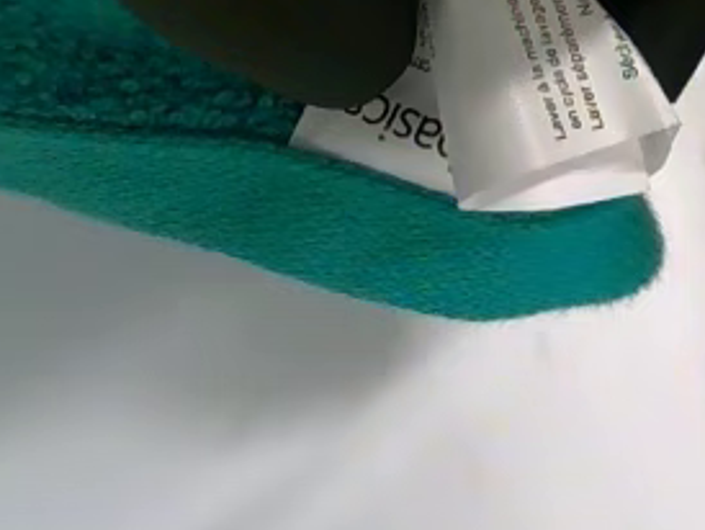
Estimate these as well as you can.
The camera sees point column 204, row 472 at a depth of 23.3 cm.
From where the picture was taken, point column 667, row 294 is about 32.7 cm away.
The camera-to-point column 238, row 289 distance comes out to 24.6 cm.
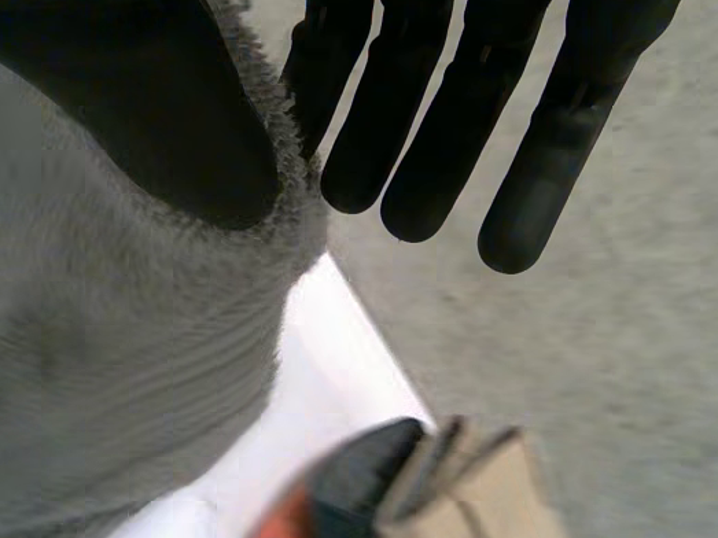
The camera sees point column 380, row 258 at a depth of 71.0 cm.
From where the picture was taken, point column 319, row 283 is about 66.1 cm away.
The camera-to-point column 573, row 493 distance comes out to 68.2 cm.
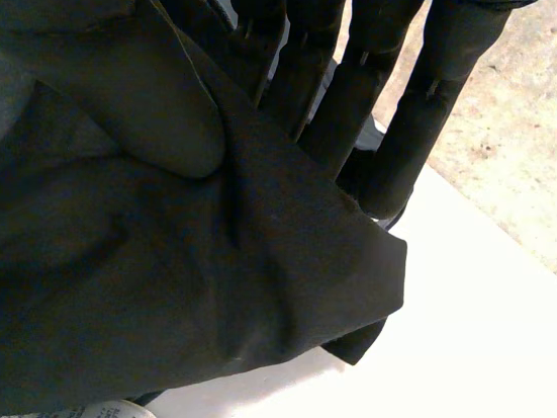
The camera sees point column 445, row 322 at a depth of 31.3 cm.
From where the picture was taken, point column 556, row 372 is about 35.6 cm away.
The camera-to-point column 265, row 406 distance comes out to 17.8 cm.
